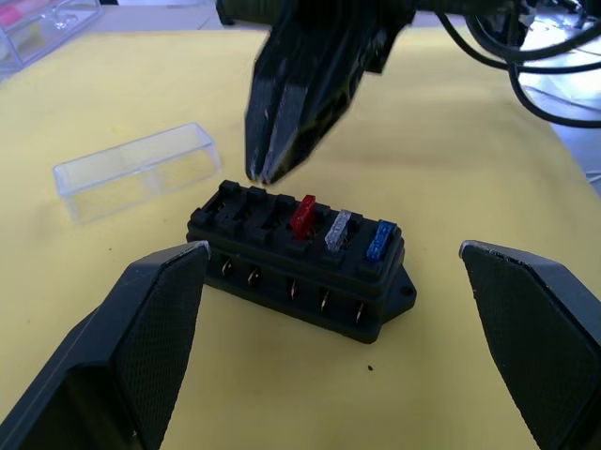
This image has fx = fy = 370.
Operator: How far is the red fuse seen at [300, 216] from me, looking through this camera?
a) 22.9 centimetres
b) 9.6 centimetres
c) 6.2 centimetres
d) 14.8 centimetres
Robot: d)
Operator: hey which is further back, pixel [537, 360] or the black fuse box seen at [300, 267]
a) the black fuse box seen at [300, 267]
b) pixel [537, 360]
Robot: a)
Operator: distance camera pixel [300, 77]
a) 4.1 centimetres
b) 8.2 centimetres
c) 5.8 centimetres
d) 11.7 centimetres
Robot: d)
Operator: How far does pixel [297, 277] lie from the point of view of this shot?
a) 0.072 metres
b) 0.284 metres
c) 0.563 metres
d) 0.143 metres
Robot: d)
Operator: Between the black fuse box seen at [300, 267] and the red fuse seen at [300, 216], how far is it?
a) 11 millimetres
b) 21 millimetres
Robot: b)
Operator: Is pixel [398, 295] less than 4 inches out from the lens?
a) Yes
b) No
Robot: b)
